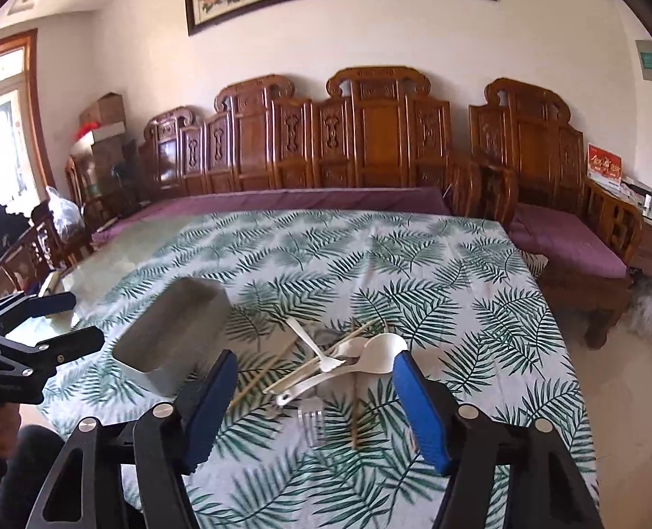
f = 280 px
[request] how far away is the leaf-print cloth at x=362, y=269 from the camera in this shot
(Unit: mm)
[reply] The depth is 531 millimetres.
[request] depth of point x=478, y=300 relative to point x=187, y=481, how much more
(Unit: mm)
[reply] By about 220 millimetres.
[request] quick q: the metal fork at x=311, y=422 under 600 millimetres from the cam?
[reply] yes
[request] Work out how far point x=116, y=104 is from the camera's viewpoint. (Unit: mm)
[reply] About 1495 millimetres from the camera.
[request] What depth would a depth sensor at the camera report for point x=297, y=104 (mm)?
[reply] Roughly 1317 millimetres from the viewpoint.
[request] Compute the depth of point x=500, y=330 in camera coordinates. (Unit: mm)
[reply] I'd estimate 360 millimetres.
